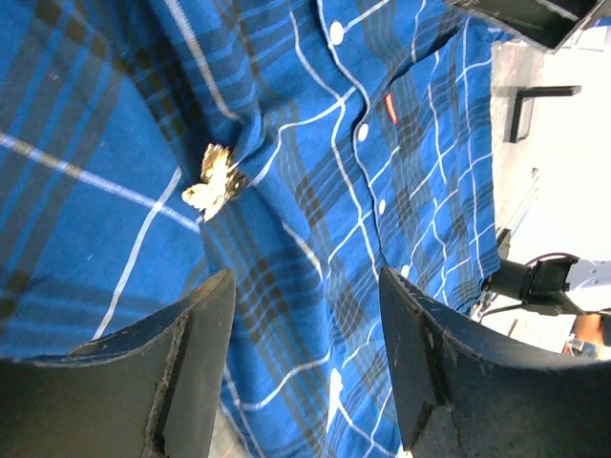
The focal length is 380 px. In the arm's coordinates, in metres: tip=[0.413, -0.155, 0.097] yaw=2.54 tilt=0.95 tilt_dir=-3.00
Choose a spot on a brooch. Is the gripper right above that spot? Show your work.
Brooch: at (214, 179)
Where the gripper would land: (209, 237)
Gap right in the picture: about 0.003 m
Gap up in the picture: about 0.031 m
Picture right, in the arm's axes = (cos(yaw), sin(yaw)) = (cos(2.54), sin(2.54)) = (-0.824, 0.566)
Picture up, in the arm's axes = (-sin(yaw), cos(yaw)) = (-0.566, -0.824)
Move = gap right * picture right + gap up * picture up = 0.003 * (-0.824, 0.566) + 0.031 * (-0.566, -0.824) = (-0.020, -0.024) m
New position = tip + move = (0.413, -0.155) + (-0.020, -0.024) = (0.393, -0.179) m
Length of the move = sqrt((-0.020)^2 + (-0.024)^2) = 0.031 m
Lined up (within 0.02 m)? 0.031 >= 0.02, so no
